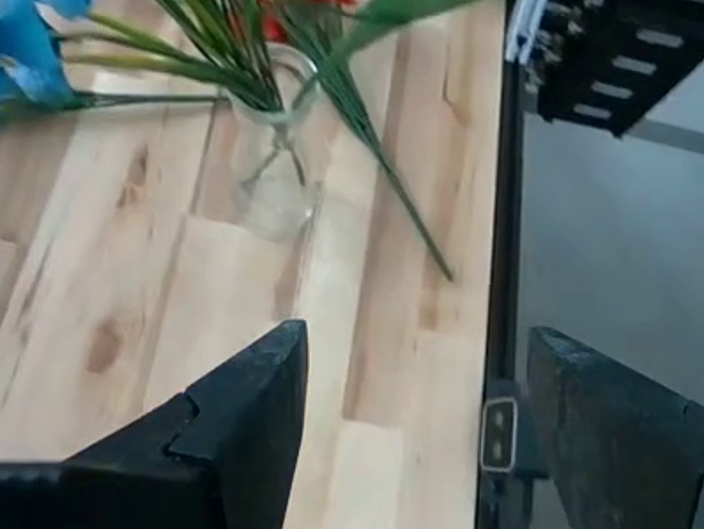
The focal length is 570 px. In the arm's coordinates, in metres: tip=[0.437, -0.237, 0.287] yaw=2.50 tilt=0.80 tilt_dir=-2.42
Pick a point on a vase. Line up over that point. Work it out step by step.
Vase: pixel (285, 199)
Going straight down, the gripper lands at: (302, 466)
Offset right in the picture ≈ -0.022 m
Offset up in the picture ≈ 0.181 m
Picture right, in the arm's axes = (cos(yaw), sin(yaw)) = (cos(2.50), sin(2.50)) = (-0.801, 0.598)
Picture up, in the arm's axes = (-sin(yaw), cos(yaw)) = (-0.598, -0.801)
Move = offset right × picture right + offset up × picture up = -0.022 × (-0.801, 0.598) + 0.181 × (-0.598, -0.801) = (-0.091, -0.158) m
New position = tip + move = (0.437, -0.237) + (-0.091, -0.158) = (0.346, -0.395) m
Distance to move = √((-0.091)² + (-0.158)²) = 0.182 m
Lined up to begin with (within 0.02 m)? 0.182 ≥ 0.02, so no
